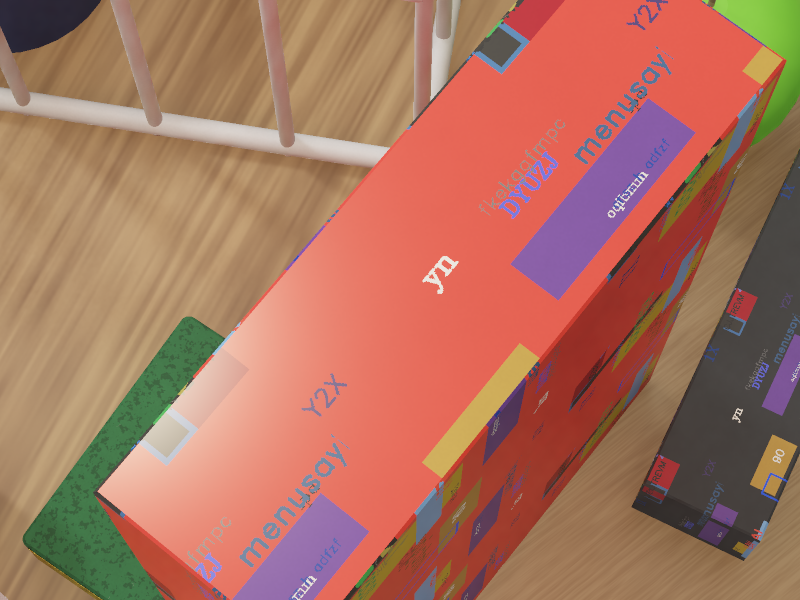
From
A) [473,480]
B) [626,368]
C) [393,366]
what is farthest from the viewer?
[626,368]

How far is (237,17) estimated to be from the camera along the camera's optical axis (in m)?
0.826

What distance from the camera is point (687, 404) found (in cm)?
73.9

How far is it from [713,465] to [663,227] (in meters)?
0.240

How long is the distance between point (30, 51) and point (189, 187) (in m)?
0.085

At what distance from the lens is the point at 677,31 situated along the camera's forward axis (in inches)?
19.81

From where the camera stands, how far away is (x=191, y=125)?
31.55 inches

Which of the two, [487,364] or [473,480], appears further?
[473,480]

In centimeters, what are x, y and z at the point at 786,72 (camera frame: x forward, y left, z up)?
(75.2, -13.8, 8.1)

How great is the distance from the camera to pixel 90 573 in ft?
2.401

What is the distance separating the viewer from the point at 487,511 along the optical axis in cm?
59.2

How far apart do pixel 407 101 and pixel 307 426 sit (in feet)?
1.173

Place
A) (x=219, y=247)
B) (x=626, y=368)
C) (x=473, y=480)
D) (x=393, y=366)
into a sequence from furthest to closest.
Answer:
(x=219, y=247)
(x=626, y=368)
(x=473, y=480)
(x=393, y=366)

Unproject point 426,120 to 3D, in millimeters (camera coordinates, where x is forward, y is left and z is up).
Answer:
(496, -6, 42)

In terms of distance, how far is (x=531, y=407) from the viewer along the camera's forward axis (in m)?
0.520

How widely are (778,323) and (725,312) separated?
19mm

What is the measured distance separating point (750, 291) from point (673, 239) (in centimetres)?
21.4

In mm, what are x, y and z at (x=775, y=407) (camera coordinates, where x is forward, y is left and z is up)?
(739, -132, -38)

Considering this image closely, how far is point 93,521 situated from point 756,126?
30.7cm

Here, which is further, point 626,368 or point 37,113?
point 37,113

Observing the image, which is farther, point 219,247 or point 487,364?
point 219,247

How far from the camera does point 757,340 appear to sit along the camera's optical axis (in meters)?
0.746

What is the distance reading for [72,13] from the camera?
813 millimetres
